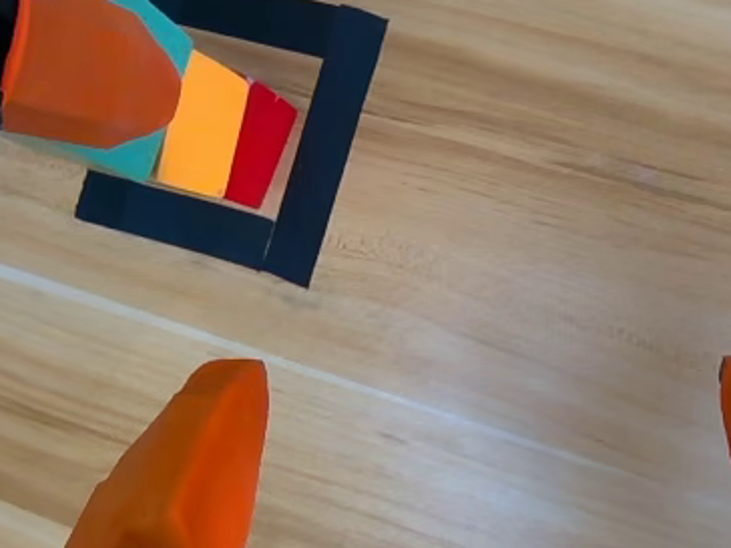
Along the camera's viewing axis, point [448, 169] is 0.285 metres out.
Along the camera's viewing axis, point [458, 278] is 0.281 metres out.
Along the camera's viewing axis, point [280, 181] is 0.304 metres out.
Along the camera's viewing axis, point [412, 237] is 0.287 metres out.
